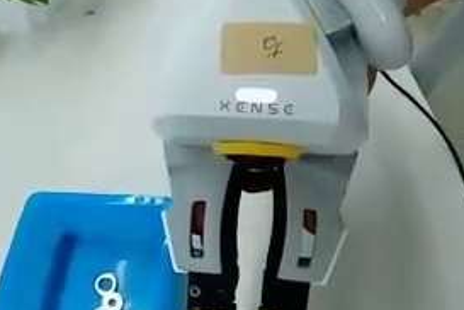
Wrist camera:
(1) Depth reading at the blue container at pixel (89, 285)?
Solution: 24.7 centimetres.
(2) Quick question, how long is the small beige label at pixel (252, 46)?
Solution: 2.6 centimetres.
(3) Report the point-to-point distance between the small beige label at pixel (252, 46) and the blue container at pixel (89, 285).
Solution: 23.3 centimetres.
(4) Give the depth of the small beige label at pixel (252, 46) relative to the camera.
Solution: 9.3 centimetres.
